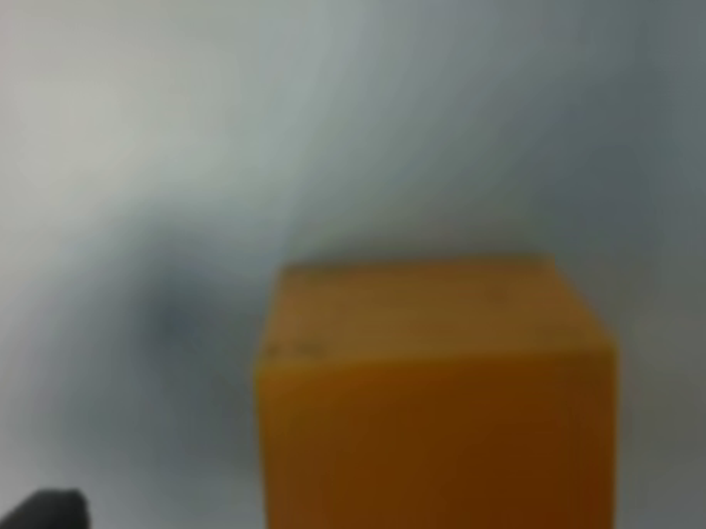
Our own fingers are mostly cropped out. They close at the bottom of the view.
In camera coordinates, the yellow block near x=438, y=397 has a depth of 10.1 cm.
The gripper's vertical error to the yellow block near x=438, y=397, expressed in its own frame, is 2.4 cm up.
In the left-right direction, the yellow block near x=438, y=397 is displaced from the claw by 0.6 cm right.
